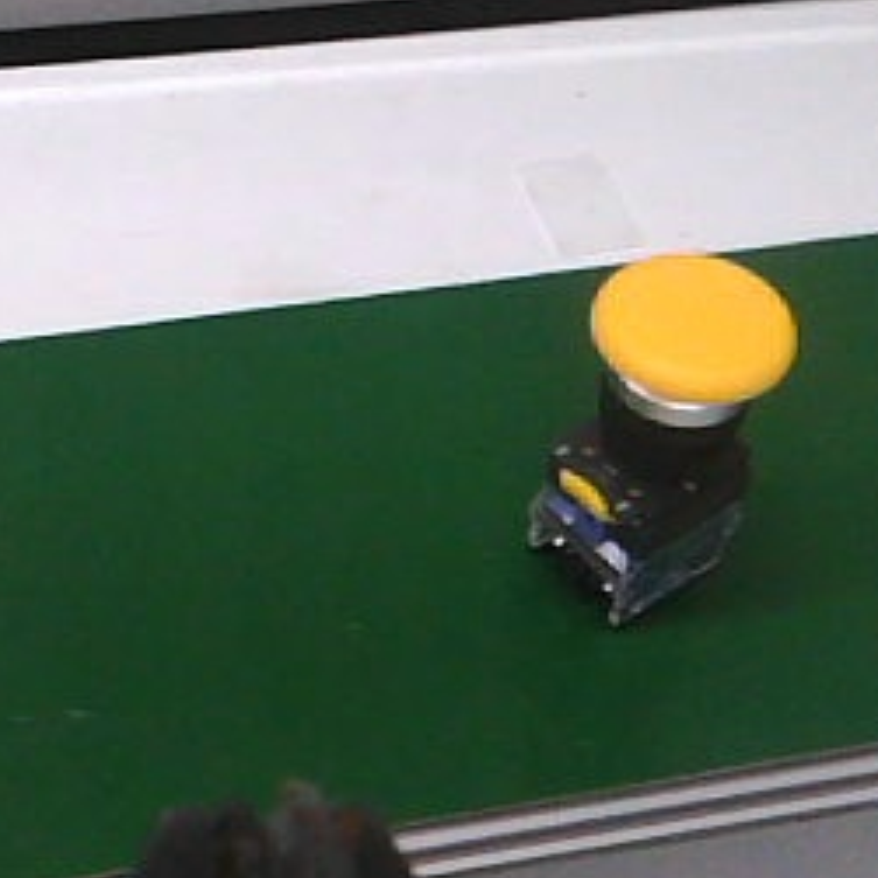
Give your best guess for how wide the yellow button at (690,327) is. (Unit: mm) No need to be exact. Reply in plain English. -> Probably around 37 millimetres.
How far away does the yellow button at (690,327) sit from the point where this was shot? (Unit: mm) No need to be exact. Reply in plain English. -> Looks like 323 millimetres.
